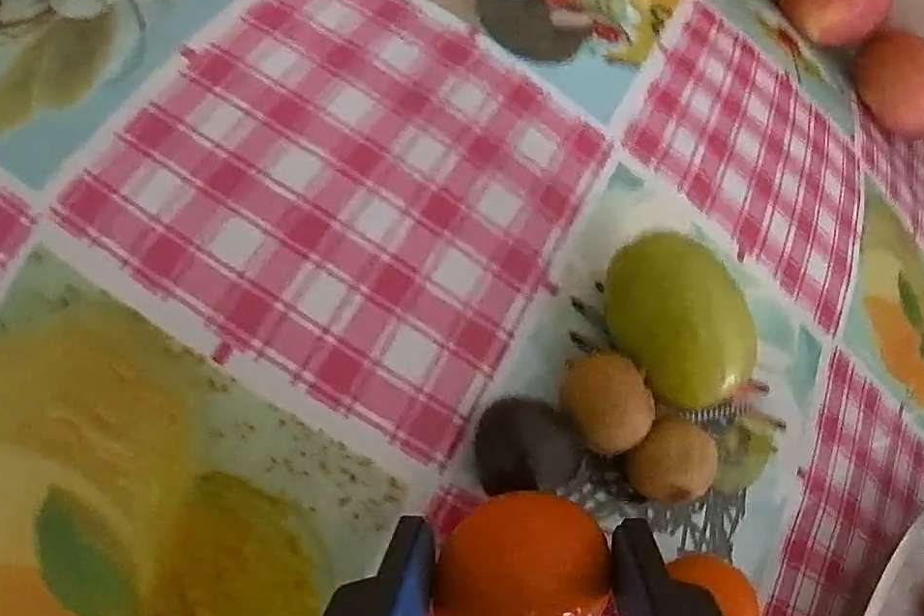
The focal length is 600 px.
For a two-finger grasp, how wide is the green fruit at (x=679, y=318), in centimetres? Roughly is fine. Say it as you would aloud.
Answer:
five centimetres
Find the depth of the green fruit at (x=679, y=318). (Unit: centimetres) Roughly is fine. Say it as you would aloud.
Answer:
fifteen centimetres
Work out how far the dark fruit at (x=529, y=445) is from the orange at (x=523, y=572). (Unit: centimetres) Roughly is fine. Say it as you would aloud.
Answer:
four centimetres
